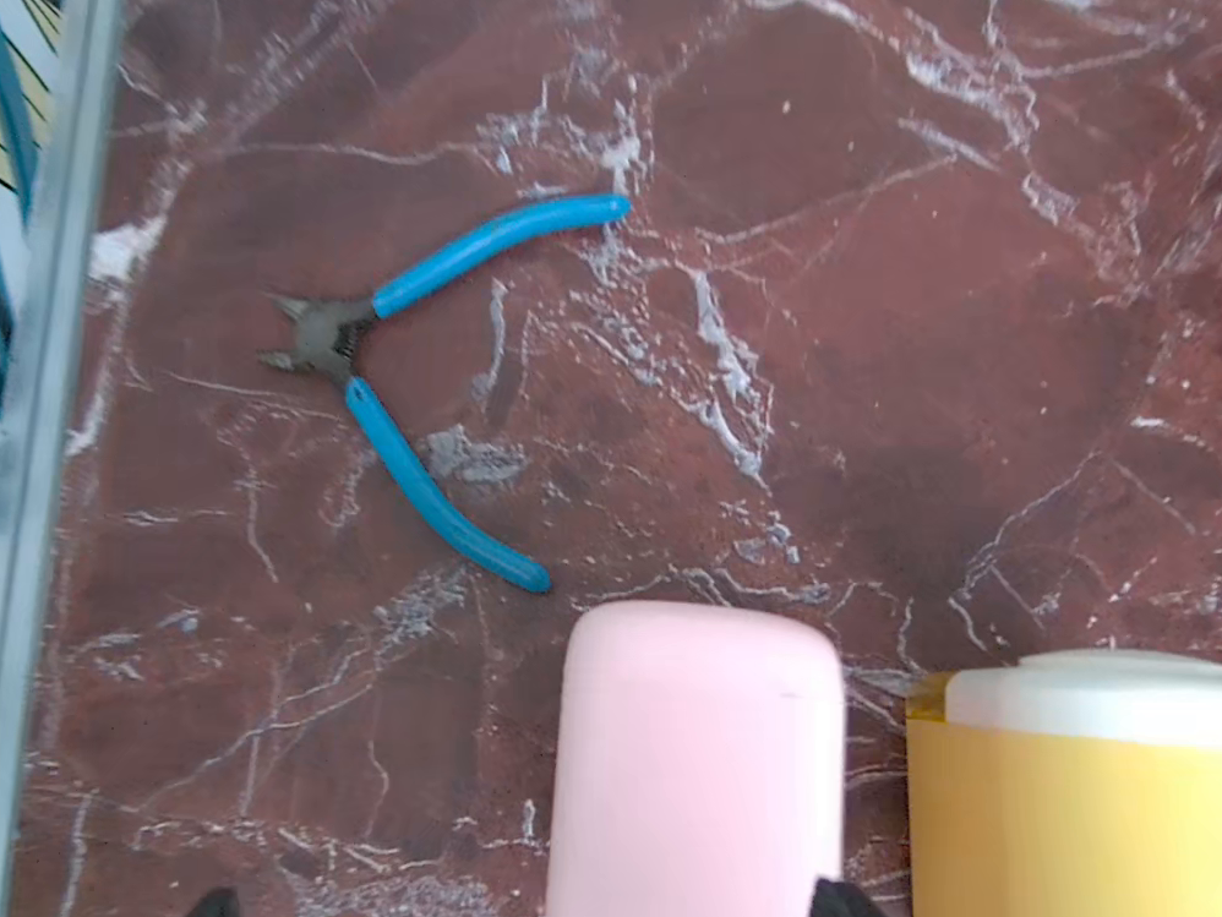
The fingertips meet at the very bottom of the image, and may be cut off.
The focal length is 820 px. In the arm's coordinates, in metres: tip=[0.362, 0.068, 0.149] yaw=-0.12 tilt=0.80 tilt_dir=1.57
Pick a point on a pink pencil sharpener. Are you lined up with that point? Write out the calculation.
Pink pencil sharpener: at (691, 802)
Where the gripper would land if it went straight down: (569, 851)
Error right in the image ≈ 0.022 m
Error up in the image ≈ 0.008 m
Image right, in the arm's axes = (cos(yaw), sin(yaw)) = (cos(-0.12), sin(-0.12)) = (0.993, -0.120)
Image up, in the arm's axes = (-sin(yaw), cos(yaw)) = (0.120, 0.993)
Move = error right × image right + error up × image up = 0.022 × (0.993, -0.120) + 0.008 × (0.120, 0.993) = (0.023, 0.005) m
Target = tip + move = (0.362, 0.068) + (0.023, 0.005) = (0.385, 0.073) m
Length of the move = √(0.023² + 0.005²) = 0.024 m
Lined up (within 0.02 m)? 0.024 ≥ 0.02, so no
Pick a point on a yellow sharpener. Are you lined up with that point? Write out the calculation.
Yellow sharpener: at (1109, 867)
Where the gripper would land if it went straight down: (569, 851)
Error right in the image ≈ 0.090 m
Error up in the image ≈ -0.002 m
Image right, in the arm's axes = (cos(yaw), sin(yaw)) = (cos(-0.12), sin(-0.12)) = (0.993, -0.120)
Image up, in the arm's axes = (-sin(yaw), cos(yaw)) = (0.120, 0.993)
Move = error right × image right + error up × image up = 0.090 × (0.993, -0.120) + (-0.002) × (0.120, 0.993) = (0.089, -0.013) m
Target = tip + move = (0.362, 0.068) + (0.089, -0.013) = (0.451, 0.055) m
Length of the move = √(0.089² + (-0.013)²) = 0.090 m
Lined up (within 0.02 m)? 0.090 ≥ 0.02, so no
